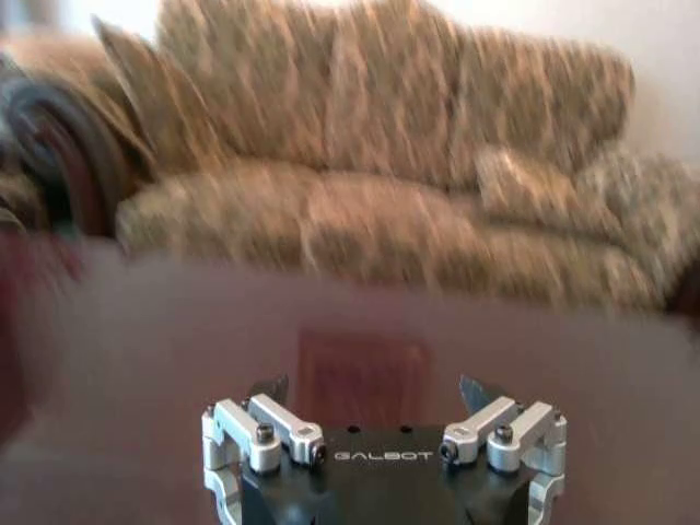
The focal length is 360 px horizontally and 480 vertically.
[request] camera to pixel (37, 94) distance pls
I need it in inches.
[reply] Estimated at 38.7in.
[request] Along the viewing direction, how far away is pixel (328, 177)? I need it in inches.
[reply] 58.0in or so.
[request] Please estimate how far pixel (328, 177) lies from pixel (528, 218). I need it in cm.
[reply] About 76.5cm apart.
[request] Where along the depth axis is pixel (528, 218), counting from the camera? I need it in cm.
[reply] 119.2cm, roughly.
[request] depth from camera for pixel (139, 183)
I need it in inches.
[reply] 43.6in or so.
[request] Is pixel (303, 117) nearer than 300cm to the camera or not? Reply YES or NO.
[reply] YES
